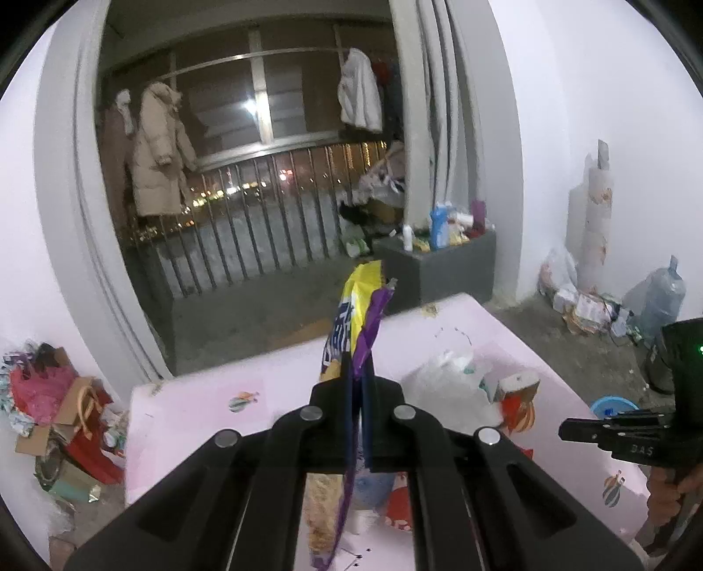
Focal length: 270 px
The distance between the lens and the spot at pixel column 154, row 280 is 196.3 cm.
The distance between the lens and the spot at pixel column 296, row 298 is 182.5 cm.
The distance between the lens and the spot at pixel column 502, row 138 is 103.9 cm.
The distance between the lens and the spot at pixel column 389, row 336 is 49.5 cm.
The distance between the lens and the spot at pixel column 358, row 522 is 21.3 cm.
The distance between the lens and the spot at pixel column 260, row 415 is 36.7 cm.
